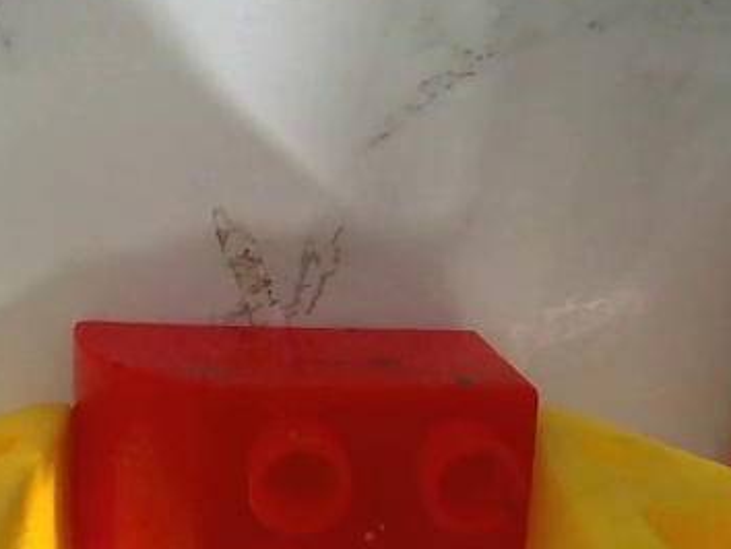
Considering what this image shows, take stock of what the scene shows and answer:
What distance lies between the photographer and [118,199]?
0.09m

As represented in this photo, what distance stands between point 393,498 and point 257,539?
0.01 meters

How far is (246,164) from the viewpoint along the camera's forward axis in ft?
0.30

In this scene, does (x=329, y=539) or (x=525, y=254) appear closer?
(x=329, y=539)

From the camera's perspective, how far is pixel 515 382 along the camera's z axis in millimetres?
85

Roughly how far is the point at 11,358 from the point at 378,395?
0.04m

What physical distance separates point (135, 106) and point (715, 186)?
7.2 cm

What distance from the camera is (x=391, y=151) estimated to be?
0.10 metres

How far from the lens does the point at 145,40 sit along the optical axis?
3.35 inches

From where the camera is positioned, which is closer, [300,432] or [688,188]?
[300,432]

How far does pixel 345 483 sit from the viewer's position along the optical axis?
0.256 ft

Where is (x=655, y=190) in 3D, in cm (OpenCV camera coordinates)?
(3.6, -1.1, 10.3)

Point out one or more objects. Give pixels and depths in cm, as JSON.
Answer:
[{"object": "red lego", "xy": [306, 502], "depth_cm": 7.9}]

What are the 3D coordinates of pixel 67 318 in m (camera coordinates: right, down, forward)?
(-0.034, 0.005, 0.090)

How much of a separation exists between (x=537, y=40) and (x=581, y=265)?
0.092 feet

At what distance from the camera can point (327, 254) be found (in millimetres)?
96

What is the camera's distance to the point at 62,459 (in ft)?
0.27
